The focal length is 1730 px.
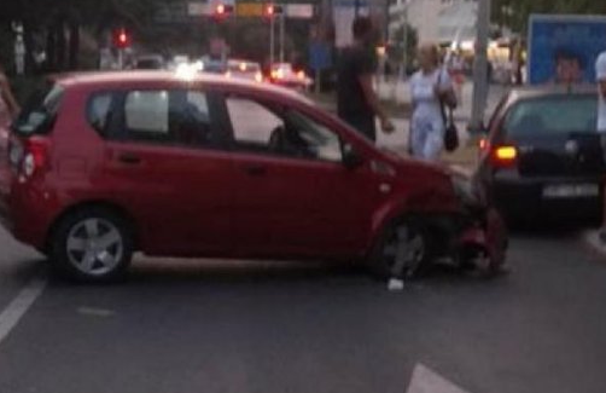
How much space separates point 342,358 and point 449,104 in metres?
8.70

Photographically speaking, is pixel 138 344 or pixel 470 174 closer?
pixel 138 344

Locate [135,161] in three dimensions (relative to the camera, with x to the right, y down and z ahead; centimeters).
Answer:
(-122, -26, 1264)

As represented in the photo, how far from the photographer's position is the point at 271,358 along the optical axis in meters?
9.96

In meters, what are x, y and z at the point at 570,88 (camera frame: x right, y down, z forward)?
(2.68, -1.08, 17.35)

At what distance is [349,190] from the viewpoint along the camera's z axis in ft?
42.4

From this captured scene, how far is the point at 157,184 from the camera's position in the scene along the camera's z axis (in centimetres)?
1264

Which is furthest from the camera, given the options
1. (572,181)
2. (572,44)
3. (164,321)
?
(572,44)

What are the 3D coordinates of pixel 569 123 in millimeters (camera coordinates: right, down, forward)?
(2580, -702, 16775)

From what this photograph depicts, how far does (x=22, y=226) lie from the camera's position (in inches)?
500

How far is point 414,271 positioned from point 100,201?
2.48 meters

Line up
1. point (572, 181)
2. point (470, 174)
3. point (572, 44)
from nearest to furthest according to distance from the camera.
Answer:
point (572, 181) < point (470, 174) < point (572, 44)

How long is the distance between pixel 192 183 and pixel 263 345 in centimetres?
256

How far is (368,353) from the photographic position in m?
10.2

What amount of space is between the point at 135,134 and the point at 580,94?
19.1ft

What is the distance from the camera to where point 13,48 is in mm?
66492

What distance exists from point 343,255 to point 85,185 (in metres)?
2.03

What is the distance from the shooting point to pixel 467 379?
30.9 feet

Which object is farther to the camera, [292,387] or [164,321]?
[164,321]

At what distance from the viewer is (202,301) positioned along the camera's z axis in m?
12.1

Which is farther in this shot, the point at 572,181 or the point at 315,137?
the point at 572,181

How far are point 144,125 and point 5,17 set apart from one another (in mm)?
48068

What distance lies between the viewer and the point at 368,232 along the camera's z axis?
13.0m
